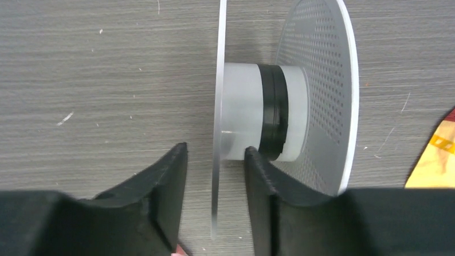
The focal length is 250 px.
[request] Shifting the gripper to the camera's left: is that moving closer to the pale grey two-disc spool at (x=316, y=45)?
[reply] no
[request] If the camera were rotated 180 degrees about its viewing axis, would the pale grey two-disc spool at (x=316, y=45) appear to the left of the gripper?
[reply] yes
